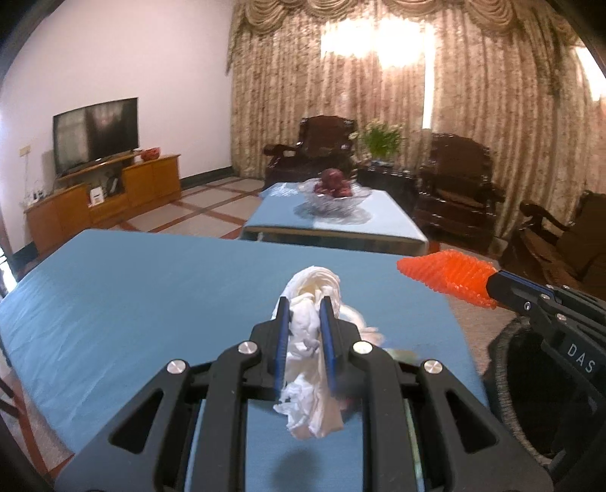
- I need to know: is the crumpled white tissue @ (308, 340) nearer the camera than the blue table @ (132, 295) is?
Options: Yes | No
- Yes
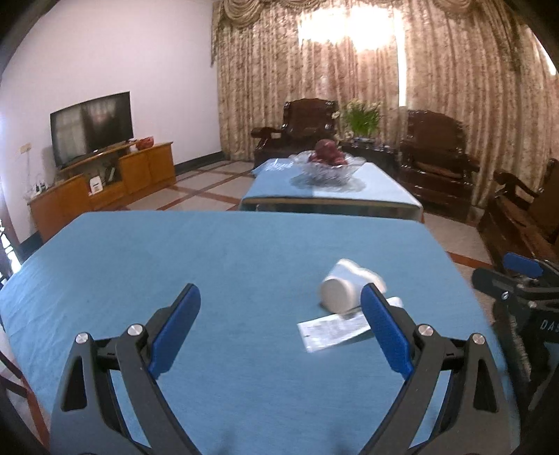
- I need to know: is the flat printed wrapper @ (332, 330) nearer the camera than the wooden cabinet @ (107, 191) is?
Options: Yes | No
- Yes
